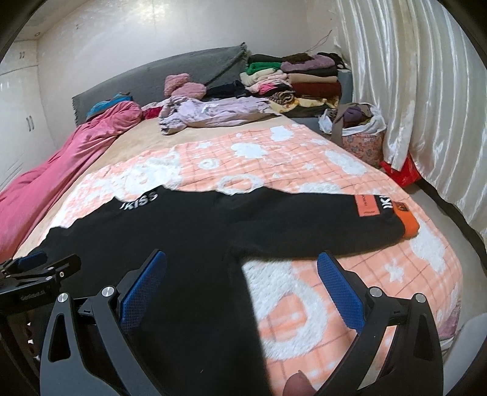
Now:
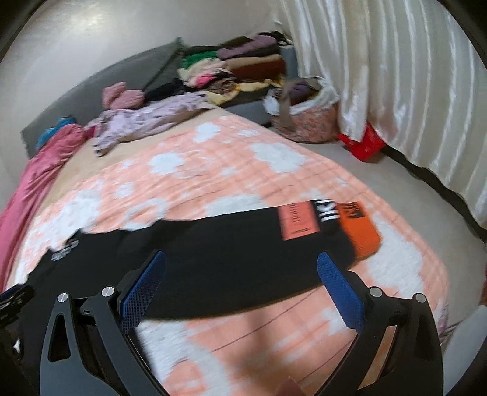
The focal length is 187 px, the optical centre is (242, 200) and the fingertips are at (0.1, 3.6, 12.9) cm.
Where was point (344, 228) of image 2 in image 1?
[396, 214]
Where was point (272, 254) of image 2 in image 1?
[352, 223]
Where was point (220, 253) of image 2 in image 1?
[317, 216]
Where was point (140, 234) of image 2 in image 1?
[240, 197]
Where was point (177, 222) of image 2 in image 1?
[279, 192]
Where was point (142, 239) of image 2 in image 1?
[242, 201]
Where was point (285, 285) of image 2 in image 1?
[362, 243]
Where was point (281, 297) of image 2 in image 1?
[359, 252]
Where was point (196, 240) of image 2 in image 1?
[297, 206]
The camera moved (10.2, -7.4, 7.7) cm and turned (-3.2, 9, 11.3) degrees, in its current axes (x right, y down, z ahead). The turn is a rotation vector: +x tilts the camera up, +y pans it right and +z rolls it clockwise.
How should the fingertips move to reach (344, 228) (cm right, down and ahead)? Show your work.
Same point in image 1: (396, 214)
Lens distortion: too large to triangulate
Depth by eye ≈ 20.5 cm
Right of the camera ≈ 12.7 cm
Down from the camera ≈ 3.5 cm
Offset = (right, down, depth) - fingertips = (12.7, 3.5, 20.5) - (0.1, 3.6, 12.9) = (12.6, -0.1, 7.6) cm
Would the fingertips close on that exact spot? no
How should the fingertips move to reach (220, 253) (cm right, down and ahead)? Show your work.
Same point in image 1: (317, 216)
Lens distortion: too large to triangulate
Depth by eye ≈ 21.9 cm
Right of the camera ≈ -2.7 cm
Down from the camera ≈ 6.4 cm
Offset = (right, down, depth) - fingertips = (-2.7, 6.4, 21.9) - (0.1, 3.6, 12.9) = (-2.8, 2.8, 9.0) cm
Would the fingertips close on that exact spot? no
